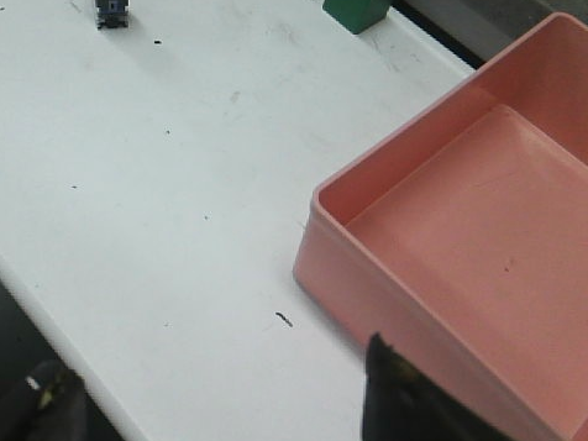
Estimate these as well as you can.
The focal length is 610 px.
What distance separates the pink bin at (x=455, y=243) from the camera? 49cm
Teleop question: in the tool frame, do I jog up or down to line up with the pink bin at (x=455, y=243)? down
